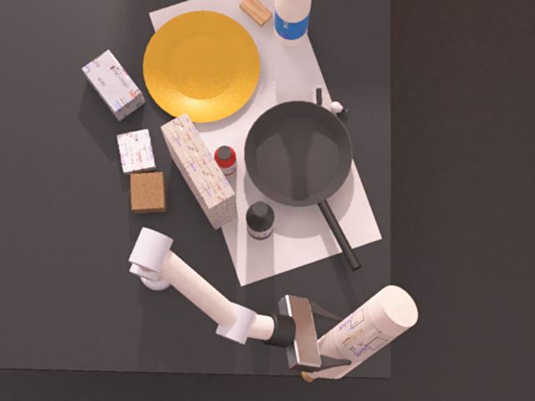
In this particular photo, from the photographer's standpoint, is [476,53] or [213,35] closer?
[213,35]

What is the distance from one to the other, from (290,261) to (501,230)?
1.018 m

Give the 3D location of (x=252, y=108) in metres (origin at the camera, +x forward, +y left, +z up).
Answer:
(2.279, 0.033, 0.209)

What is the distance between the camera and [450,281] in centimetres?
297.1

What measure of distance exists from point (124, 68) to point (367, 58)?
0.556 metres

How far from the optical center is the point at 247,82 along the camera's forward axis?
227.8 cm

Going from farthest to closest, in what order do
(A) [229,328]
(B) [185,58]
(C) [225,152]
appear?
(B) [185,58], (C) [225,152], (A) [229,328]

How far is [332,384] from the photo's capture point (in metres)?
2.913

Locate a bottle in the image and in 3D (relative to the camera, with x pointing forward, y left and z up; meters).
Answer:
(366, 331), at (1.930, -0.190, -0.251)

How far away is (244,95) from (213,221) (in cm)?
32.4

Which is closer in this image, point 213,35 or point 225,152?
point 225,152

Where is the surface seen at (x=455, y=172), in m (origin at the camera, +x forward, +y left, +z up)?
(3.031, -0.565, 0.084)

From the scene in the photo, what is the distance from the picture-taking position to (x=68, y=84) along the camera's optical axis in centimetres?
228.7

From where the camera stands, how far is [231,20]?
2301 mm

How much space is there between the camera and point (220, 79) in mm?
2287

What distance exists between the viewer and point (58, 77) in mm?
2290

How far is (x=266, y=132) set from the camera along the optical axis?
2.265m

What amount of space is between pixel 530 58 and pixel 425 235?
2.127 ft
